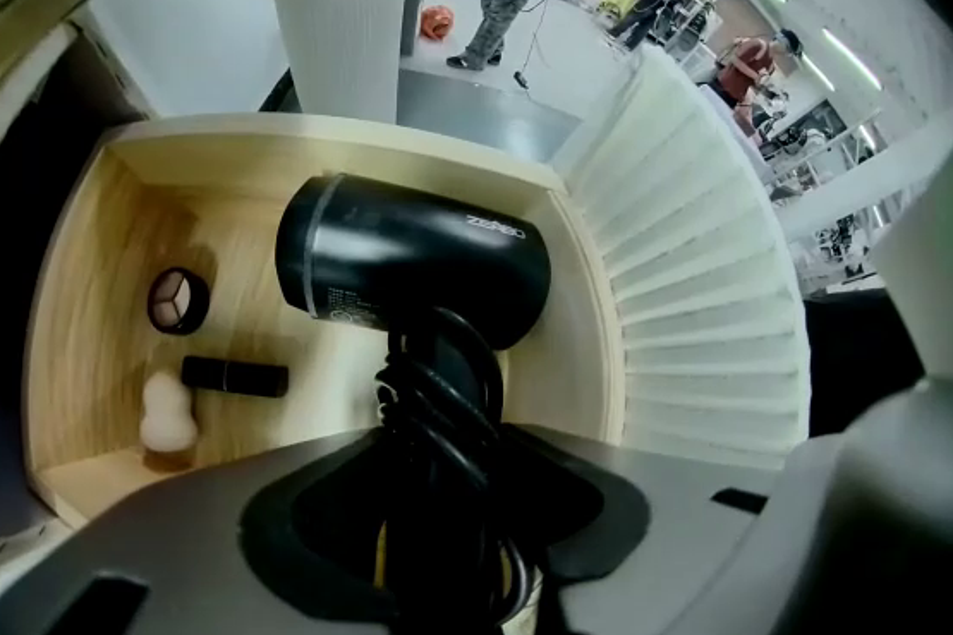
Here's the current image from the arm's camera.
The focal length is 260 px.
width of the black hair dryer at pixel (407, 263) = 5.4 centimetres
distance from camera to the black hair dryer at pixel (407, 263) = 10.7 centimetres
